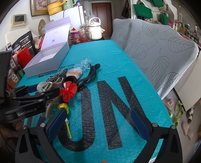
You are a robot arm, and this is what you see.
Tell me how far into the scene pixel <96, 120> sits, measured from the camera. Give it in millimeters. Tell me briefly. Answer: Maybe 143 mm.
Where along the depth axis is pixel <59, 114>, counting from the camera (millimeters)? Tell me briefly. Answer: Looks like 87 mm.
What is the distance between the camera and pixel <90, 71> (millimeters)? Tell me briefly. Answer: Maybe 223 mm.
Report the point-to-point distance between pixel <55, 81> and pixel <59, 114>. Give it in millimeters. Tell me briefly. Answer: 159 mm
